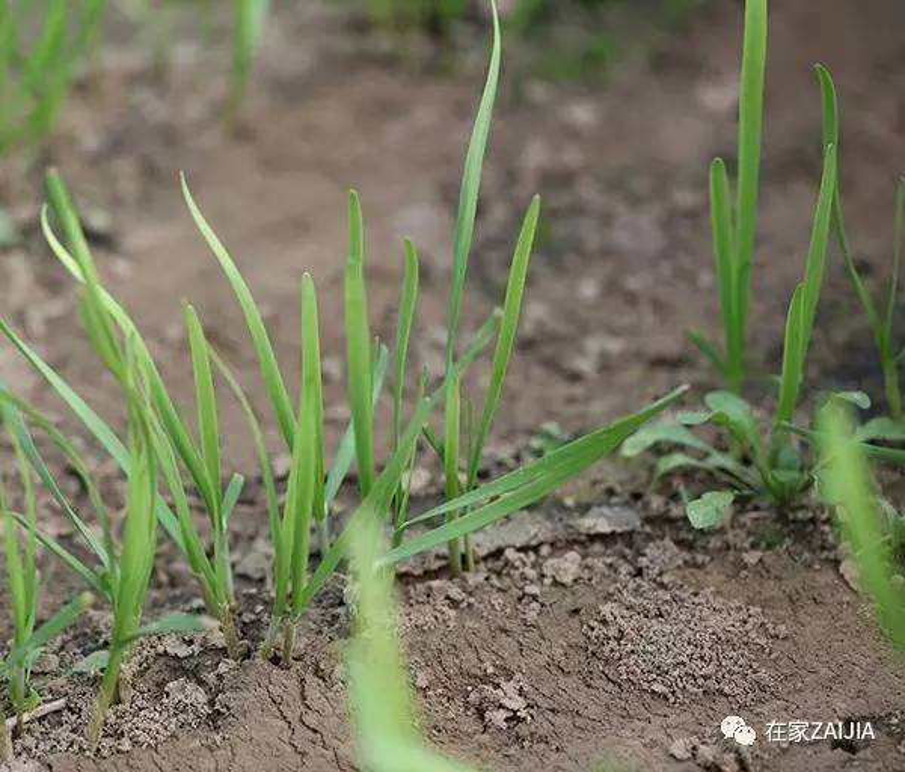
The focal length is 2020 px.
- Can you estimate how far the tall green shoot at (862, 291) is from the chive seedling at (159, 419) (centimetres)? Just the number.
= 21.4
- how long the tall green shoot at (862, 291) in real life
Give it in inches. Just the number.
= 4.3
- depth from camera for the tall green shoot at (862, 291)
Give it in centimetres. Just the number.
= 61.1
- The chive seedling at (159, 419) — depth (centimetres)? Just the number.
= 58.1
